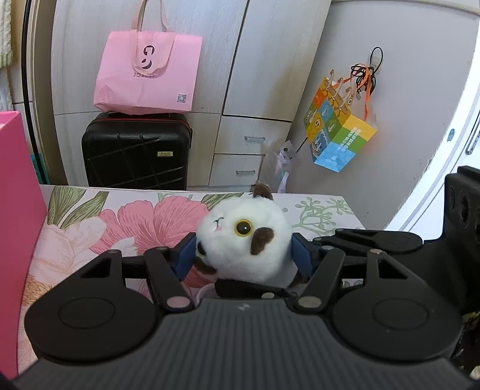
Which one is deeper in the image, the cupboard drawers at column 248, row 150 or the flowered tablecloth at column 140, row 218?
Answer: The cupboard drawers.
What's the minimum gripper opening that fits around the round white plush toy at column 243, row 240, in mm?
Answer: Roughly 61 mm.
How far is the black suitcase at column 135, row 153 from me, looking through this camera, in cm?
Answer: Roughly 60.4 cm.
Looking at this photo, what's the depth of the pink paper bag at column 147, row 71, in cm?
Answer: Roughly 56.1 cm.
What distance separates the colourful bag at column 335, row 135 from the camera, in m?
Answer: Roughly 0.571 m.
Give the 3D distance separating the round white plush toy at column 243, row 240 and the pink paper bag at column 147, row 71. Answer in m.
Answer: Roughly 0.635 m.
